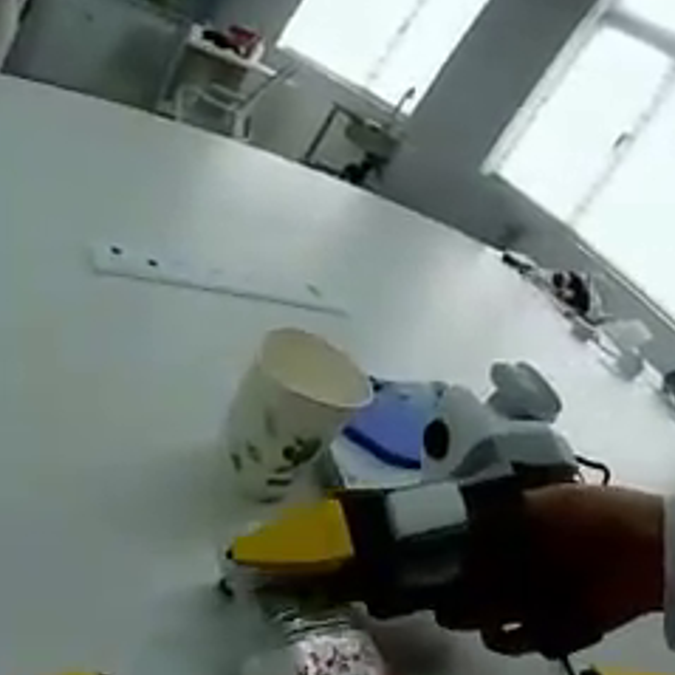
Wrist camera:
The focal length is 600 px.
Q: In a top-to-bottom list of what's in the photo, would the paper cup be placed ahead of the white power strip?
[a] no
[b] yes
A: [a] no
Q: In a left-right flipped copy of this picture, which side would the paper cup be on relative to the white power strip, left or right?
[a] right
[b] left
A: [b] left
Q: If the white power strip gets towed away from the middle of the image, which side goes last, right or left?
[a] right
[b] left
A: [a] right
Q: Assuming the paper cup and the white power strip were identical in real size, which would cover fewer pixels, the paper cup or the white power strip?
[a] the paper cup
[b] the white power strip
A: [b] the white power strip
